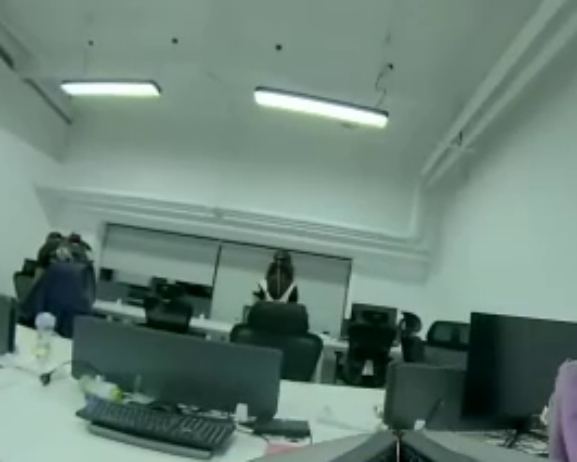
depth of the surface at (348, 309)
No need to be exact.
The surface at (348, 309) has a depth from the camera of 408 centimeters.
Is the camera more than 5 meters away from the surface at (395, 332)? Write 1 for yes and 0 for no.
0
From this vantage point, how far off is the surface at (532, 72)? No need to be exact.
The camera sees the surface at (532, 72) at a depth of 163 centimeters.
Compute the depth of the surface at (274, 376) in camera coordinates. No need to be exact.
The surface at (274, 376) is at a depth of 106 centimeters.
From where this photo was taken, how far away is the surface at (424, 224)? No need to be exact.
Relative to the camera, the surface at (424, 224) sits at a depth of 394 centimeters.
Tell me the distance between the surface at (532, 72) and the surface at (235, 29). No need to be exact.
Measured point to point, the surface at (532, 72) and the surface at (235, 29) are 256 centimeters apart.
